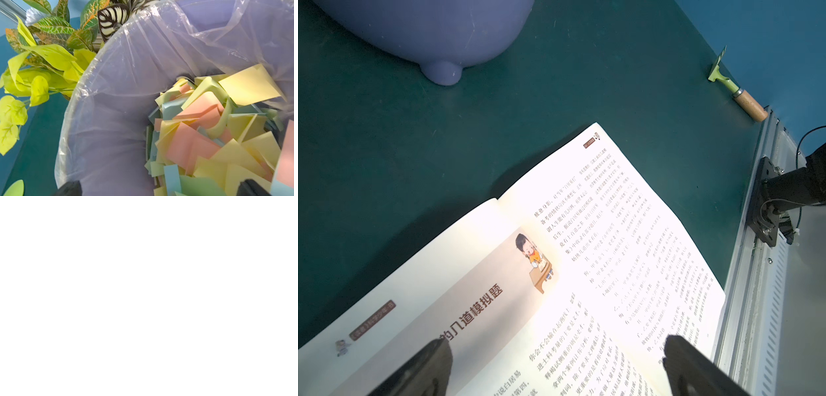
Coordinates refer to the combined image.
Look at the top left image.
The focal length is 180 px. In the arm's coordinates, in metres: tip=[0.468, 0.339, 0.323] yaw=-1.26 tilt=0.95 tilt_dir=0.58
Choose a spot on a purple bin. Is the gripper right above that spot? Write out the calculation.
Purple bin: pixel (122, 81)
Spot straight below the gripper: (196, 189)
Gap right in the image ≈ -0.067 m
Gap up in the image ≈ 0.111 m
Image right, in the arm's axes = (cos(yaw), sin(yaw)) = (cos(-1.26), sin(-1.26)) = (0.306, -0.952)
Image up, in the arm's axes = (-sin(yaw), cos(yaw)) = (0.952, 0.306)
Move = gap right · image right + gap up · image up = -0.067 · (0.306, -0.952) + 0.111 · (0.952, 0.306) = (0.085, 0.098) m
Target = tip + move = (0.468, 0.339) + (0.085, 0.098) = (0.553, 0.437) m
Length of the move = √(0.085² + 0.098²) = 0.130 m
Lined up (within 0.02 m)? 0.130 ≥ 0.02, so no
